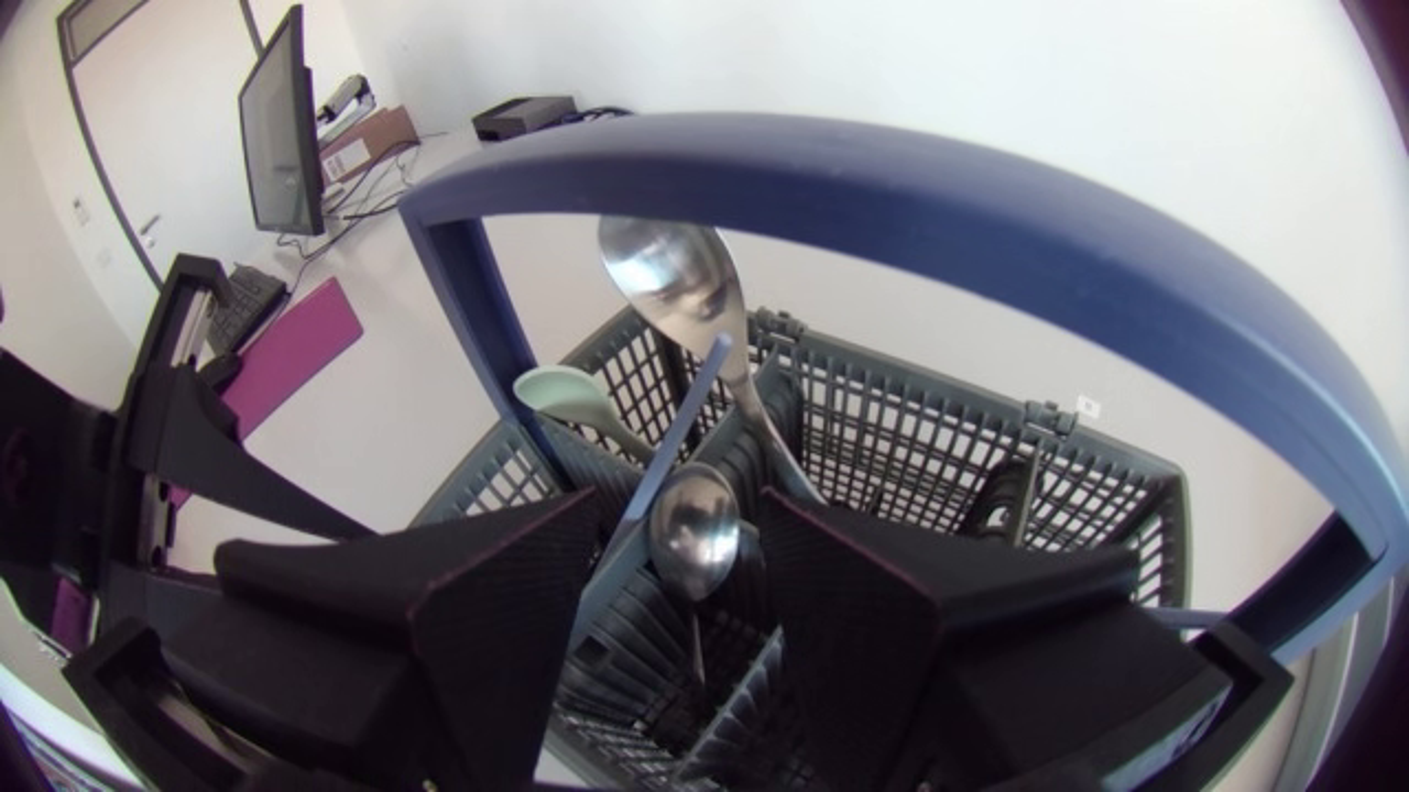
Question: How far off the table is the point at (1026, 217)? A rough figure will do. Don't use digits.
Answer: Twenty-two centimetres.

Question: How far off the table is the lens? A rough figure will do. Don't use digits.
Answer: Twenty-four centimetres.

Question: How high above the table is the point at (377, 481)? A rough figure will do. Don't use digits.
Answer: Zero centimetres.

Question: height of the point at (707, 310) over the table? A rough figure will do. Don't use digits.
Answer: Fourteen centimetres.

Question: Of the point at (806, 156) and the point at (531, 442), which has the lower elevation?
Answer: The point at (531, 442).

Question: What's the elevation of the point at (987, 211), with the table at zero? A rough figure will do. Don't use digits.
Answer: Twenty-two centimetres.

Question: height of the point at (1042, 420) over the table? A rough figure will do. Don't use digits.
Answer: Eleven centimetres.

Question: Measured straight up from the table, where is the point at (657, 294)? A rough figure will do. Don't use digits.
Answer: Fourteen centimetres.

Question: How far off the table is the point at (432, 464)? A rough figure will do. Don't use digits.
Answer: Zero centimetres.

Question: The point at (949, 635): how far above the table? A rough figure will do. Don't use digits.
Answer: Eighteen centimetres.

